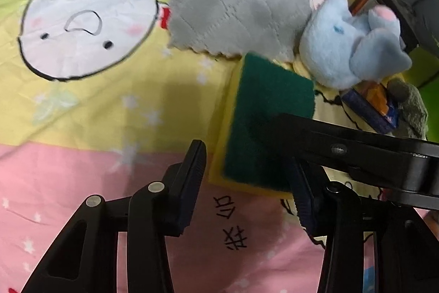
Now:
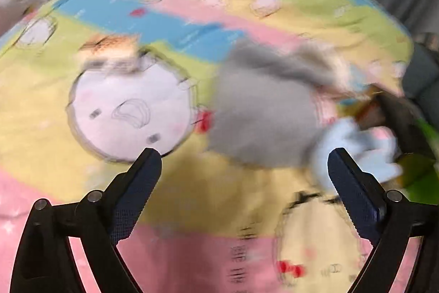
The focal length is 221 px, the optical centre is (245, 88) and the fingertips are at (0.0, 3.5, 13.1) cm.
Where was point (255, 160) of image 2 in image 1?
[232, 48]
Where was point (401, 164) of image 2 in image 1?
[409, 56]
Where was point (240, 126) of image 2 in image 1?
[208, 7]
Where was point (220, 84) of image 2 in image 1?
out of view
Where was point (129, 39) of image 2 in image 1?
out of view
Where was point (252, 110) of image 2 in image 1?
out of view
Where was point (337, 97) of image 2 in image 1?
out of view
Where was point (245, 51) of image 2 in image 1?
out of view
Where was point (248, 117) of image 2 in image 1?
out of view
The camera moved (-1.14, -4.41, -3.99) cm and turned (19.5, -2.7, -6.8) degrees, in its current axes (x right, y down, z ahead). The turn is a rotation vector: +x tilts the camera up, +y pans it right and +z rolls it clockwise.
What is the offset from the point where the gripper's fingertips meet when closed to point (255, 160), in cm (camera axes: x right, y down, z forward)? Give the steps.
Match in image 1: (232, 48)
Lens distortion: too large to triangulate
Estimated depth ≈ 20.7 cm
Right of the camera ≈ 1.0 cm
Down from the camera ≈ 7.0 cm
Offset = (right, down, depth) - fingertips = (1.0, 7.0, 20.7) - (0.0, 3.5, 13.1) = (1.0, 3.5, 7.6) cm
Between the fingers? no
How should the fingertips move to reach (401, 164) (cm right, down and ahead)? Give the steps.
Match in image 1: (409, 56)
Lens distortion: too large to triangulate
Estimated depth ≈ 22.9 cm
Right of the camera ≈ 21.0 cm
Down from the camera ≈ 10.3 cm
Offset = (right, down, depth) - fingertips = (21.0, 10.3, 22.9) - (0.0, 3.5, 13.1) = (21.0, 6.8, 9.8) cm
Between the fingers? no
